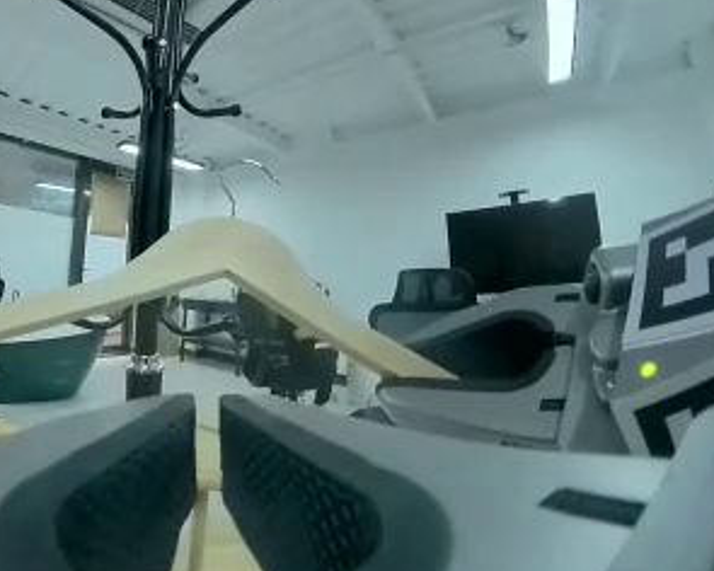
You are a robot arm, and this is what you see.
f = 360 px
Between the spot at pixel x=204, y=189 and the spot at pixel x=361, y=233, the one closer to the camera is the spot at pixel x=361, y=233.
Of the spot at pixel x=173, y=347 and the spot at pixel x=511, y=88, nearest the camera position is the spot at pixel x=511, y=88.
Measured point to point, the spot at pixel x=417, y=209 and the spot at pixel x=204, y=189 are 3.73 m apart.
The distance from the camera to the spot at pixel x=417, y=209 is 4.99 m.
